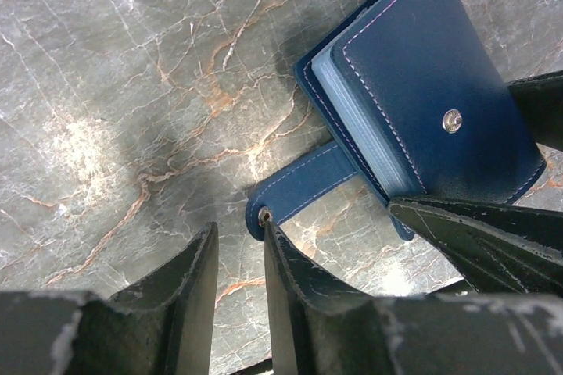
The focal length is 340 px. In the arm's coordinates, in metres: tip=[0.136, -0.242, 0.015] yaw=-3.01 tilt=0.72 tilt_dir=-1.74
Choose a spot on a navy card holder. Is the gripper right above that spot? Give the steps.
Navy card holder: pixel (399, 78)
Going straight down, the gripper lands at: (235, 225)
Error right in the picture ≈ 0.052 m
Error up in the picture ≈ 0.062 m
Picture right, in the arm's axes = (cos(yaw), sin(yaw)) = (cos(-3.01), sin(-3.01)) = (-0.991, -0.131)
Picture up, in the arm's axes = (-sin(yaw), cos(yaw)) = (0.131, -0.991)
Move = error right × picture right + error up × picture up = 0.052 × (-0.991, -0.131) + 0.062 × (0.131, -0.991) = (-0.043, -0.068) m
New position = tip + move = (0.136, -0.242) + (-0.043, -0.068) = (0.093, -0.310) m
Length of the move = √((-0.043)² + (-0.068)²) = 0.080 m
Lined up (within 0.02 m)? 0.080 ≥ 0.02, so no
